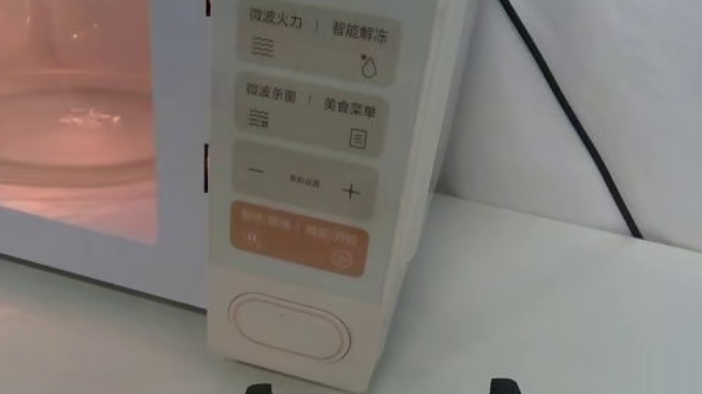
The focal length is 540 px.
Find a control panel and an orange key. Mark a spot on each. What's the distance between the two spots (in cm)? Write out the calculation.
Control panel: at (314, 131), depth: about 20.1 cm
Orange key: at (300, 245), depth: about 22.4 cm
Offset across the image: about 4.4 cm
Depth offset = 22.4 - 20.1 = 2.3 cm
Straight-line distance = sqrt(offset across the image^2 + depth offset^2) = sqrt(4.4^2 + 2.3^2) = 5.0 cm
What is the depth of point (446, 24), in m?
0.192
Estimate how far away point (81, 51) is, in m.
0.533
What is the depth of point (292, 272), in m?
0.231
